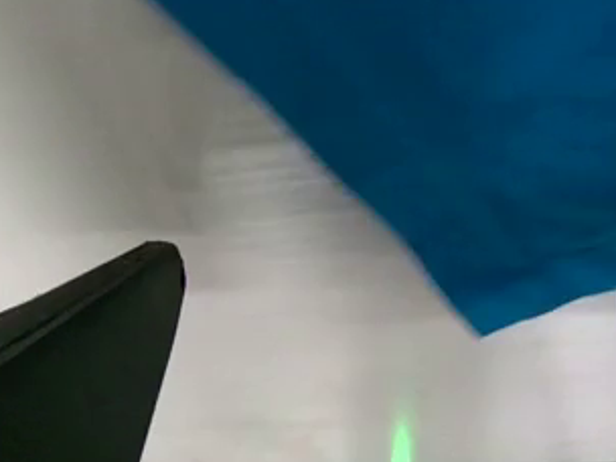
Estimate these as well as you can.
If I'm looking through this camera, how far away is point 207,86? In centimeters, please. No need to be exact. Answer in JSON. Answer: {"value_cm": 13}
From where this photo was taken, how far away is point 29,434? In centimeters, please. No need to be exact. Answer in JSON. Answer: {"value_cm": 10}
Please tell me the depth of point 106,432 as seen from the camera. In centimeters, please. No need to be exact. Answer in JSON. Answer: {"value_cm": 12}
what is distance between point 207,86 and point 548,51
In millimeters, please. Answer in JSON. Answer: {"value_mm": 52}
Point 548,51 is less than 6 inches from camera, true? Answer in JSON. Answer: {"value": true}
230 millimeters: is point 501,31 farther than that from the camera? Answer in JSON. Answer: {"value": false}
